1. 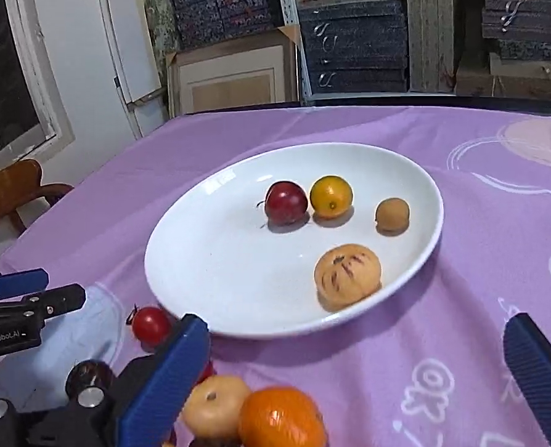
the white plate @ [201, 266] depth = 33.3 cm
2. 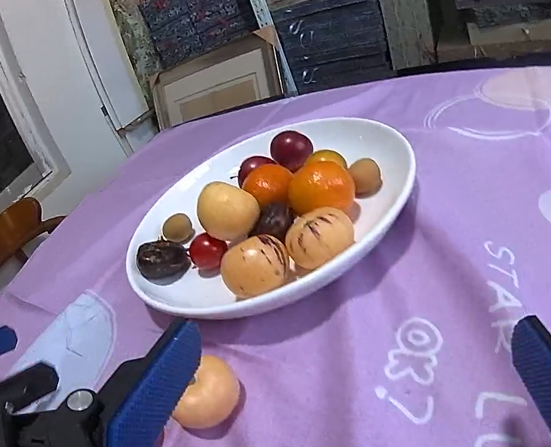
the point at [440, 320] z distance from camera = 18.8 cm
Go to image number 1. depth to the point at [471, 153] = 39.5 cm
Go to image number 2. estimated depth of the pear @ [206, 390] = 18.4 cm
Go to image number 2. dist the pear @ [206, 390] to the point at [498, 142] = 30.5 cm
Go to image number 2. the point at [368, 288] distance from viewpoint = 22.9 cm
